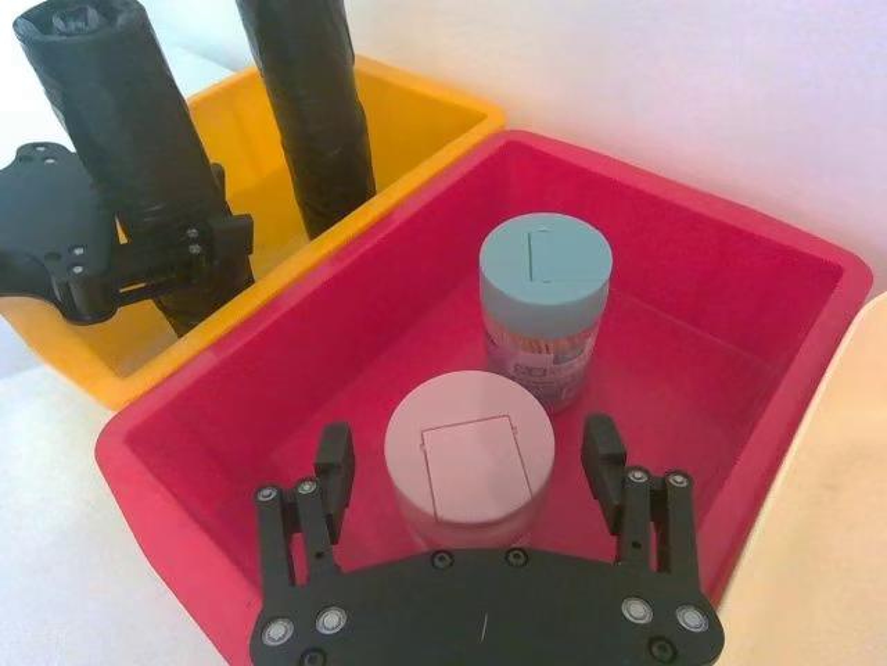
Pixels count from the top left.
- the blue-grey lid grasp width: 4.5 cm
